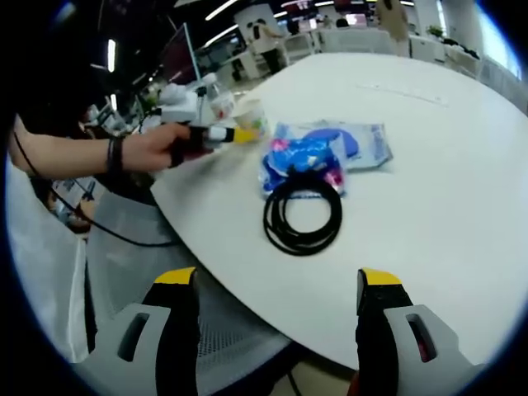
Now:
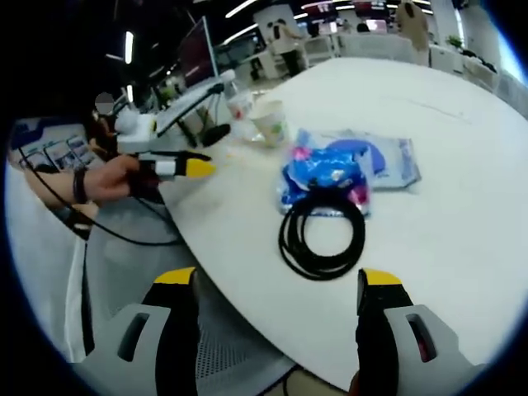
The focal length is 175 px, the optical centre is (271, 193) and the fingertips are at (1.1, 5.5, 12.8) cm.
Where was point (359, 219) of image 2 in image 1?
[336, 198]
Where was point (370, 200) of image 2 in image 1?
[344, 181]
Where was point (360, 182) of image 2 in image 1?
[334, 165]
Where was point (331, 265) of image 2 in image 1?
[312, 240]
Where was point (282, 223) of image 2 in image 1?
[265, 207]
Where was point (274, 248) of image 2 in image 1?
[259, 230]
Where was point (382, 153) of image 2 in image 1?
[355, 139]
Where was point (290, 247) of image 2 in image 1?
[274, 228]
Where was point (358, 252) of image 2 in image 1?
[336, 228]
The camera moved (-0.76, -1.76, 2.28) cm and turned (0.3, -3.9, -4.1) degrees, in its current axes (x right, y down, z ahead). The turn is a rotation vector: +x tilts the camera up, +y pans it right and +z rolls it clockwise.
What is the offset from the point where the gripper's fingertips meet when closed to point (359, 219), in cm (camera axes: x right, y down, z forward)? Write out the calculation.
Match in image 1: (336, 198)
Lens distortion: too large to triangulate
Depth ≈ 18.3 cm
Right of the camera ≈ 10.2 cm
Down from the camera ≈ 3.0 cm
From the fingertips = (right, down, depth) − fingertips = (10.2, 3.0, 18.3) − (1.1, 5.5, 12.8) = (9.1, -2.5, 5.5) cm
Between the fingers? no
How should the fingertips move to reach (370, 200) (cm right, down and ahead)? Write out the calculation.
Match in image 1: (344, 181)
Lens distortion: too large to triangulate
Depth ≈ 18.8 cm
Right of the camera ≈ 12.0 cm
Down from the camera ≈ 0.9 cm
From the fingertips = (right, down, depth) − fingertips = (12.0, 0.9, 18.8) − (1.1, 5.5, 12.8) = (10.9, -4.6, 6.0) cm
Between the fingers? no
